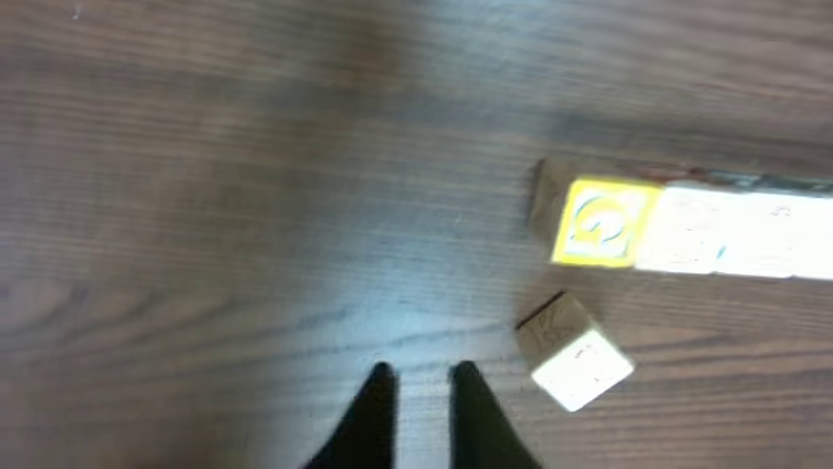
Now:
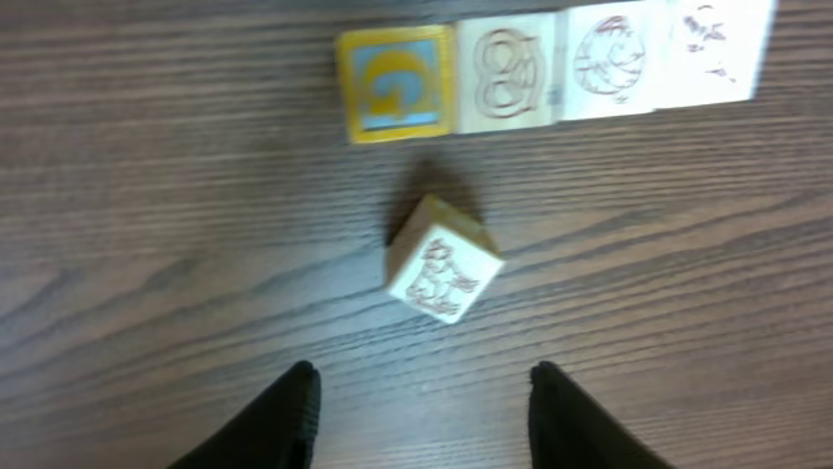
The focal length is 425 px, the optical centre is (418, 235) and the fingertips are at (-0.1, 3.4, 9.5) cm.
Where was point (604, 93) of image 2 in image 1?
[757, 258]
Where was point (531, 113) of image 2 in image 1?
[695, 263]
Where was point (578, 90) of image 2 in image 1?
[738, 253]
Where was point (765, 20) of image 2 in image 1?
out of view
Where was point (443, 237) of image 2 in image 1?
[595, 342]
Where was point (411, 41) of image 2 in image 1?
[627, 194]
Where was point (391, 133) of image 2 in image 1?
[584, 258]
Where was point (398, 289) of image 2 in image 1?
[539, 373]
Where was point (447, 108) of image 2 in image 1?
[633, 248]
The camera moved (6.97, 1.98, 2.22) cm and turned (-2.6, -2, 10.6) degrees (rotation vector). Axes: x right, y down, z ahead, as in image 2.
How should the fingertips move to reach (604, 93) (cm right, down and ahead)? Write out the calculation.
Same point in image 1: (757, 258)
Lens distortion: small
Corrected for the turn = (757, 258) rotated by (2.6, 2, -10.6) degrees = (779, 173)
Parallax in x = 779 − 604 = 175 px
Pixels from centre = 779 − 418 = 361 px
Depth = (focal length × move right − pixels from centre × move ahead) ÷ parallax = (425 × 6.97 − 361 × 2.22) ÷ 175 = (2962.25 − 801.42) ÷ 175 = 2160.83 ÷ 175 = 12.3 cm
Right of the camera = (x − centre x) × depth ÷ focal length = (604 − 418) × 12.3 ÷ 425 = 5.4 cm
Down from the camera = (y − centre y) × depth ÷ focal length = (93 − 235) × 12.3 ÷ 425 = -4.1 cm
From the fingertips = (right, down, depth) − fingertips = (5.4, -4.1, 12.3) − (-0.1, 3.4, 9.5) = (5.5, -7.5, 2.8) cm
Between the fingers? no
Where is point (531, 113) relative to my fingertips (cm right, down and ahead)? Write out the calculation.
Same point in image 1: (695, 263)
Lens distortion: small
Corrected for the turn = (695, 263) rotated by (2.6, 2, -10.6) degrees = (715, 190)
Parallax in x = 715 − 531 = 184 px
Pixels from centre = 715 − 418 = 297 px
Depth = (focal length × move right − pixels from centre × move ahead) ÷ parallax = (425 × 6.97 − 297 × 2.22) ÷ 184 = (2962.25 − 659.34) ÷ 184 = 2302.91 ÷ 184 = 12.5 cm
Right of the camera = (x − centre x) × depth ÷ focal length = (531 − 418) × 12.5 ÷ 425 = 3.3 cm
Down from the camera = (y − centre y) × depth ÷ focal length = (113 − 235) × 12.5 ÷ 425 = -3.6 cm
From the fingertips = (right, down, depth) − fingertips = (3.3, -3.6, 12.5) − (-0.1, 3.4, 9.5) = (3.4, -7.0, 3.0) cm
Between the fingers? no
